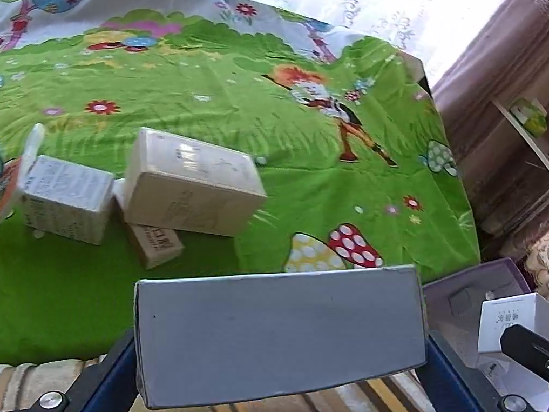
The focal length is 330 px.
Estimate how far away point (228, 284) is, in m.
0.09
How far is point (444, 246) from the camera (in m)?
0.40
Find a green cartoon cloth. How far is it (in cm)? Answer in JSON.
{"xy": [331, 112], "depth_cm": 48.8}
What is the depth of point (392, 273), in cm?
10.1
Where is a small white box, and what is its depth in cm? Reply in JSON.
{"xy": [181, 183], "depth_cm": 20.9}
